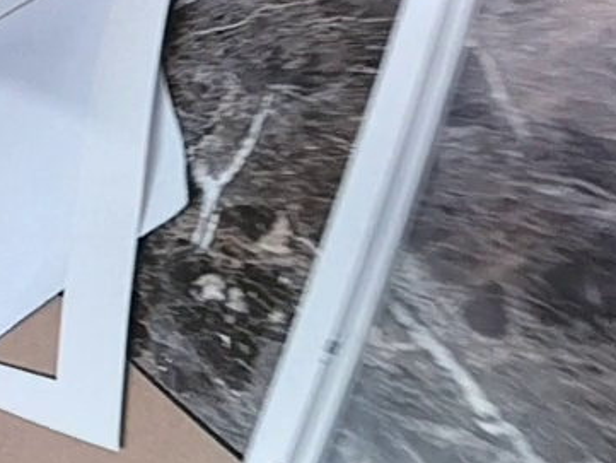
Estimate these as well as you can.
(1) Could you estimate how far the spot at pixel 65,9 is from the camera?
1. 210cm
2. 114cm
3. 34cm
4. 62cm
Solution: 3
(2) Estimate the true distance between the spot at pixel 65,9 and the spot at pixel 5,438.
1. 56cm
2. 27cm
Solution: 2
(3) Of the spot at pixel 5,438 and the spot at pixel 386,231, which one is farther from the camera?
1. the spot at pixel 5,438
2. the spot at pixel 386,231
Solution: 1
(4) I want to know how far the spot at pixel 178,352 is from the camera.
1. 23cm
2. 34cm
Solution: 1
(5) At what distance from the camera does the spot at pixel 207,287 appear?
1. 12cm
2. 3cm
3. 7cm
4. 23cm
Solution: 4
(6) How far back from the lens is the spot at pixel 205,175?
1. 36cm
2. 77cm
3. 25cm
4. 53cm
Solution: 3
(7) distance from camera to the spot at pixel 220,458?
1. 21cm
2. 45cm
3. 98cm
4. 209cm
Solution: 1
